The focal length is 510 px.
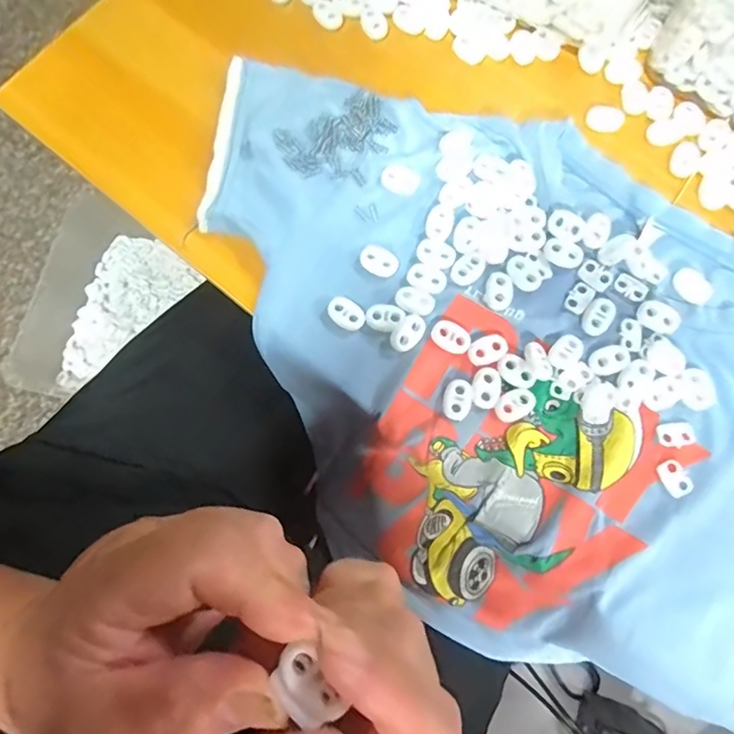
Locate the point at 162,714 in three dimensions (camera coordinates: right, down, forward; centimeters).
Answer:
(-5.5, 9.4, 13.8)

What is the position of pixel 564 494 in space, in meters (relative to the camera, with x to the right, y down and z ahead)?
(0.103, 0.066, 0.267)

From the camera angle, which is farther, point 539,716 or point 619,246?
point 539,716

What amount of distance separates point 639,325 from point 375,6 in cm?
26.1

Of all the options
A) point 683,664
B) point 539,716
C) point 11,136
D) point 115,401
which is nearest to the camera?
point 683,664

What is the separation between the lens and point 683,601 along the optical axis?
258 mm

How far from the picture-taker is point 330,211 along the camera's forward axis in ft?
0.994

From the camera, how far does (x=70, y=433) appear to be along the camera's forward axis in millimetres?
328

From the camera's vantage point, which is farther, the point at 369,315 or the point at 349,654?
the point at 369,315

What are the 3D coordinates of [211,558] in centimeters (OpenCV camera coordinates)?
(-4.3, 5.2, 14.0)

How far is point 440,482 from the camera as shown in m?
0.276

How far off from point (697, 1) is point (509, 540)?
303 mm

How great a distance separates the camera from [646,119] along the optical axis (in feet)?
1.051

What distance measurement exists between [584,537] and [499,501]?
0.155 ft

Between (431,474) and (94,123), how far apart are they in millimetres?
324

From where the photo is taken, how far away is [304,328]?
0.291 m

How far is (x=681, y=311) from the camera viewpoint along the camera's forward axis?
29.0 centimetres

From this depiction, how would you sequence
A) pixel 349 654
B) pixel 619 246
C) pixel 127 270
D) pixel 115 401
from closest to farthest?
pixel 349 654 < pixel 619 246 < pixel 115 401 < pixel 127 270

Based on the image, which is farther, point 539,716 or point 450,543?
point 539,716

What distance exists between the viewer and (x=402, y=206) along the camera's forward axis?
0.305m

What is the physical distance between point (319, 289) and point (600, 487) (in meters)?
0.186

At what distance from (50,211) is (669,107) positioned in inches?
37.96

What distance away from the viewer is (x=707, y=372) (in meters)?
0.280
